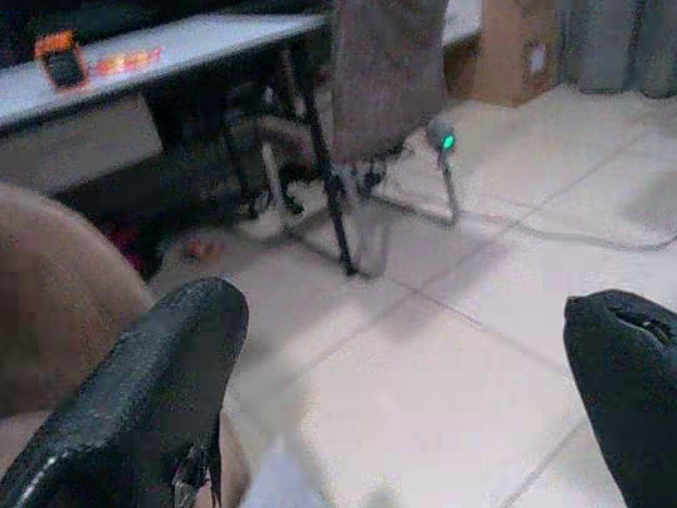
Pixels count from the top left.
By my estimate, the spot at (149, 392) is 6.5 centimetres from the camera.
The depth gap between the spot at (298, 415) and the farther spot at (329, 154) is 18.3 centimetres.
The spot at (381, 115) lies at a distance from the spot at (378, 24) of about 20.3 centimetres.
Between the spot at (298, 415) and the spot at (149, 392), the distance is 104.5 centimetres.
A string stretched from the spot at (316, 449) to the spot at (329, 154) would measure 67.1 centimetres.
